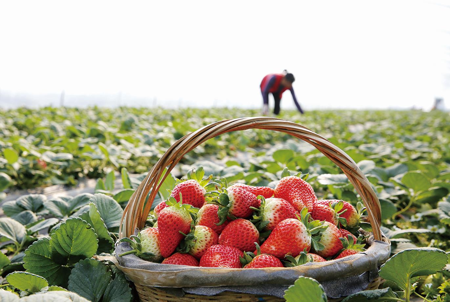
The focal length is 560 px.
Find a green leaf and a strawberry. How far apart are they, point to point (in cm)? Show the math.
Green leaf: at (413, 264), depth ≈ 43.3 cm
Strawberry: at (293, 236), depth ≈ 43.9 cm
Offset across the image ≈ 9.4 cm
Depth offset = 43.9 - 43.3 = 0.6 cm
Total distance = sqrt(offset across the image^2 + depth offset^2) = sqrt(9.4^2 + 0.6^2) = 9.4 cm
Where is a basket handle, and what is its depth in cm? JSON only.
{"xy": [243, 123], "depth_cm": 47.3}
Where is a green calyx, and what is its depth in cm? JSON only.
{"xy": [312, 228], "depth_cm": 45.2}
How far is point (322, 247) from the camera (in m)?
0.452
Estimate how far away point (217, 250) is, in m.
0.448
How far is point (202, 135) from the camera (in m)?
0.461
